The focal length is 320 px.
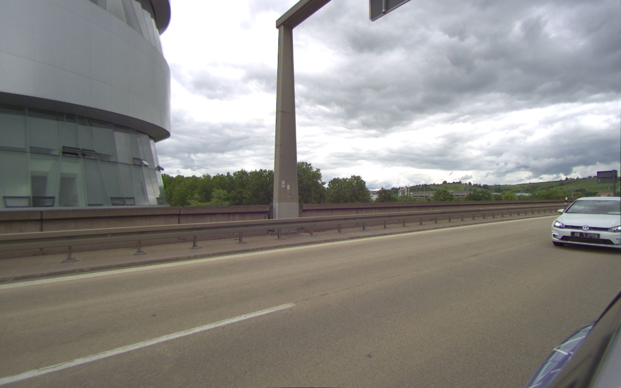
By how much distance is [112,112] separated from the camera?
85.0ft

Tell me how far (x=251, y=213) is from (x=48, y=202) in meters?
19.4

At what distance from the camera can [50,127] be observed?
75.5 feet

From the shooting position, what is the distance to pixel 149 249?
8.01m

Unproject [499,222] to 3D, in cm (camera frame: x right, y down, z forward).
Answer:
(993, 160, 1649)

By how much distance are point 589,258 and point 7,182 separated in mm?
28672

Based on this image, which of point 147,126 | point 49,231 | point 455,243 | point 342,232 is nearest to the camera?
point 49,231

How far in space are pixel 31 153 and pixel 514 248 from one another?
2776 cm

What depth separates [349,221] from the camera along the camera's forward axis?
37.8 ft

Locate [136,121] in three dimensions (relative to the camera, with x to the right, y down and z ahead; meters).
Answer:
(-15.37, -5.99, 29.07)

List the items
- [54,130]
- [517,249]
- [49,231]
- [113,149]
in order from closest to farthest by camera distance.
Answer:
[49,231]
[517,249]
[54,130]
[113,149]

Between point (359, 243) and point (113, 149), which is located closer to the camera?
point (359, 243)

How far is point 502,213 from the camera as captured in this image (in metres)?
22.2

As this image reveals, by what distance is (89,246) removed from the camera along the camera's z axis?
7792 millimetres

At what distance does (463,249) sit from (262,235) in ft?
19.5

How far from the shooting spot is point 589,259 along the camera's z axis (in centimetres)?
734

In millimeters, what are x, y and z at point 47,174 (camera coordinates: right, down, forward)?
(-17914, -1047, 22247)

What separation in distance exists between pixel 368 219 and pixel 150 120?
26096mm

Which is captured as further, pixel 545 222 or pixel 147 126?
pixel 147 126

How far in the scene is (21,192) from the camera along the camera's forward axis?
68.1 ft

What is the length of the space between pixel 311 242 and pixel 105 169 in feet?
77.0

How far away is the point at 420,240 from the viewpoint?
10112 millimetres
